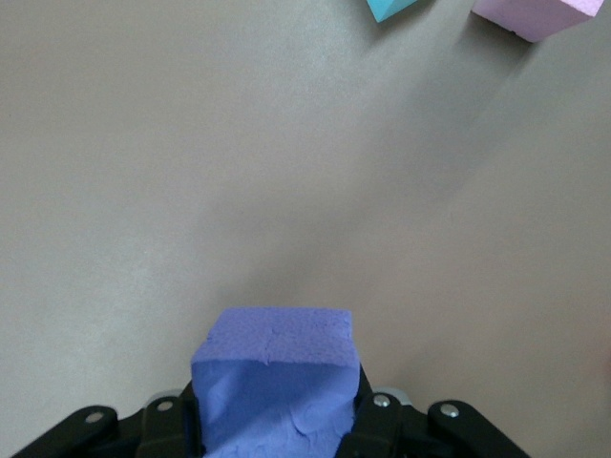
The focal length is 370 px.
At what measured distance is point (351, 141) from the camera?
31.6cm

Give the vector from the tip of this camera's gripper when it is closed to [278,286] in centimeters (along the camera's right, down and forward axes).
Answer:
(-1.7, -0.7, 18.4)

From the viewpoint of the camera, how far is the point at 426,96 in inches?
12.10

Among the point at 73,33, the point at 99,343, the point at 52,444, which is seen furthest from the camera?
the point at 99,343

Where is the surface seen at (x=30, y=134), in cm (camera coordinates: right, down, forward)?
(-23.6, -8.2, 31.1)

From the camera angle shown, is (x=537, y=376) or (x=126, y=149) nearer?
(x=126, y=149)

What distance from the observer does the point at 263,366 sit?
0.112 metres

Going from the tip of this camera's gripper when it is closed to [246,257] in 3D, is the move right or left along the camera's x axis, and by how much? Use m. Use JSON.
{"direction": "left", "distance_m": 0.045}

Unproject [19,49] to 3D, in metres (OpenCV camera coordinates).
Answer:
(-0.232, -0.146, 0.295)

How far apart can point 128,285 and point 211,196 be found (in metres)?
0.119

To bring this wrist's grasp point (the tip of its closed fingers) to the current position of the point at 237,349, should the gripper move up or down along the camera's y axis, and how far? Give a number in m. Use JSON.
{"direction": "up", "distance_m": 0.021}

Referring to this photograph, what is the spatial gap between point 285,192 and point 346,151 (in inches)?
2.48

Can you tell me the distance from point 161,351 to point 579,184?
1.383 ft

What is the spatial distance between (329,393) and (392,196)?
0.240 metres

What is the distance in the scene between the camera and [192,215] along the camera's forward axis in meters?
0.330

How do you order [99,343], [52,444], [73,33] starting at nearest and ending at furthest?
[52,444] < [73,33] < [99,343]

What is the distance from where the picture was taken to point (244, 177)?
322mm

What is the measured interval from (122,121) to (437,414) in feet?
1.039

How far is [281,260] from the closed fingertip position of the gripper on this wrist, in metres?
0.181

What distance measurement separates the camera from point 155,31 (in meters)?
0.293

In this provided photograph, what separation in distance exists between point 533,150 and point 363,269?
182 millimetres

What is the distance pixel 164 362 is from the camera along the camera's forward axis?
0.366 m

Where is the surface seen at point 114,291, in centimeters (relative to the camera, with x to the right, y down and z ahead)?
(-18.3, 5.8, 34.7)

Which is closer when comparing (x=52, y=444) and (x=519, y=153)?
(x=52, y=444)

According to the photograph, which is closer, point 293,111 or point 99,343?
point 293,111

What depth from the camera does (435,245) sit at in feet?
1.115

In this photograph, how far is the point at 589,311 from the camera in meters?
0.359
